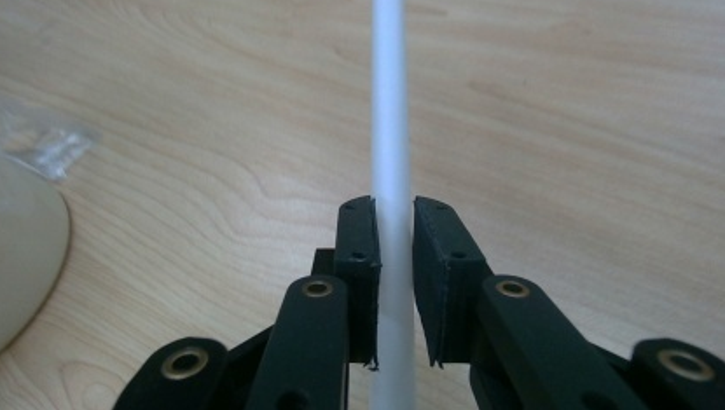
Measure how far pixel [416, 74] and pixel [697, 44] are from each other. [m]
0.142 metres
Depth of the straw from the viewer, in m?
0.100 metres
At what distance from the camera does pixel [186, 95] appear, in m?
0.255 metres
